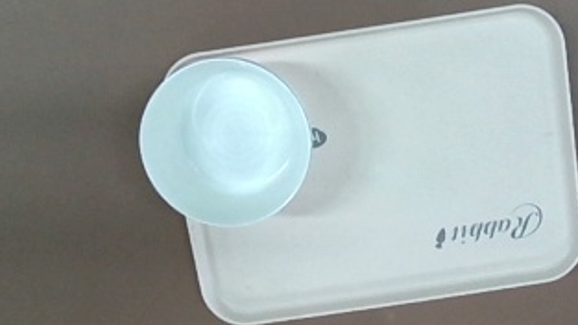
- the white cup width: 121 millimetres.
- the white cup @ (220, 141) → the cream rectangular tray @ (460, 156) length: 184 millimetres.
